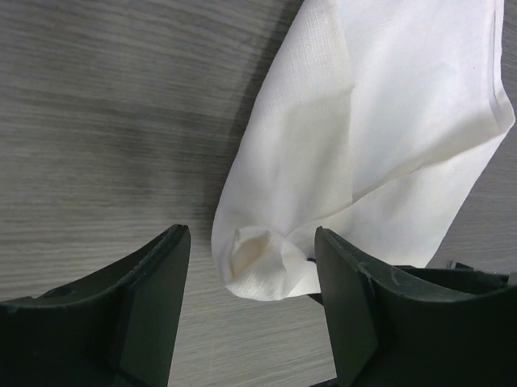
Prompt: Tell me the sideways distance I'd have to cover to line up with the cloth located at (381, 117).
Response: Laterally, the cloth located at (381, 117) lies away from the gripper tips by 8.9 centimetres right.

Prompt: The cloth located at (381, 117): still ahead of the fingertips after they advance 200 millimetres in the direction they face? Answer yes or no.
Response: No.

